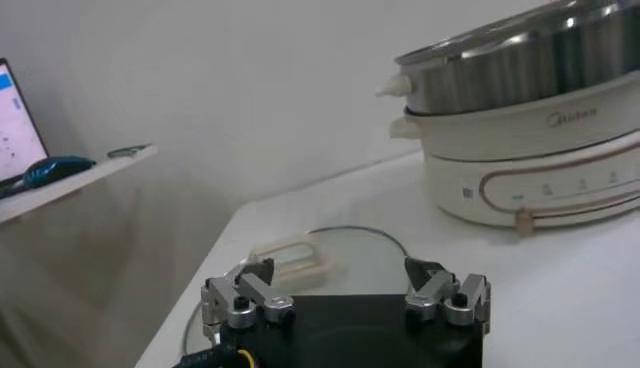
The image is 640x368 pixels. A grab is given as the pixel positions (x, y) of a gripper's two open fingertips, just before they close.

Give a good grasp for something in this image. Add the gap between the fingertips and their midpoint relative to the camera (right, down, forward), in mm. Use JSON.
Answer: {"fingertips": [[274, 263], [336, 248]], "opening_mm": 82, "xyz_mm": [-22, 85, 405]}

